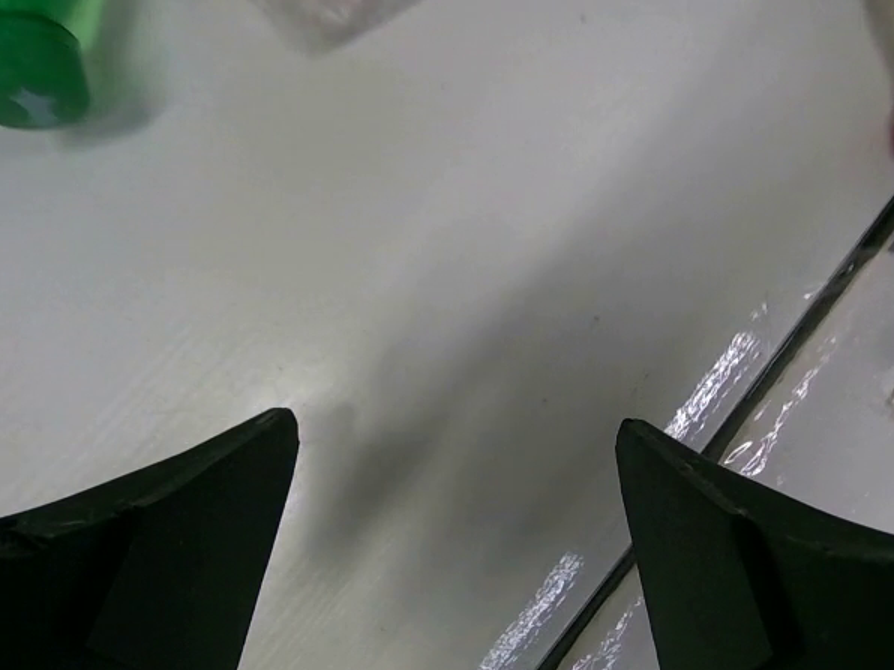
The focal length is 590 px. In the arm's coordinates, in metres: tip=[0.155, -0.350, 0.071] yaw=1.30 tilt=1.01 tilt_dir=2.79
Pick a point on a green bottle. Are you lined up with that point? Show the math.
Green bottle: pixel (45, 36)
Spot straight below the gripper: (439, 431)
Offset right in the image: about -0.115 m
Offset up in the image: about 0.109 m
Image right, in the arm's axes = (cos(yaw), sin(yaw)) = (cos(1.30), sin(1.30)) = (0.267, 0.964)
Image up, in the arm's axes = (-sin(yaw), cos(yaw)) = (-0.964, 0.267)
Move = offset right * image right + offset up * image up = -0.115 * (0.267, 0.964) + 0.109 * (-0.964, 0.267) = (-0.136, -0.082) m
Target = tip + move = (0.155, -0.350) + (-0.136, -0.082) = (0.019, -0.432) m
Length of the move = sqrt((-0.136)^2 + (-0.082)^2) = 0.159 m
Lined up (within 0.02 m)? 0.159 >= 0.02, so no
